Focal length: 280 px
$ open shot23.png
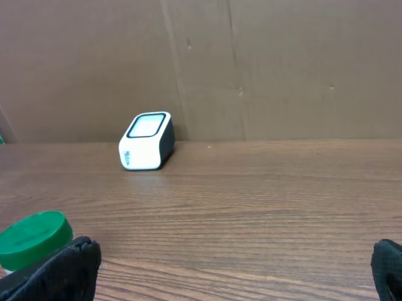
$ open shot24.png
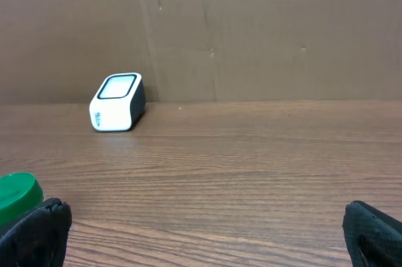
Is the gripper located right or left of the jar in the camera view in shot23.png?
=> right
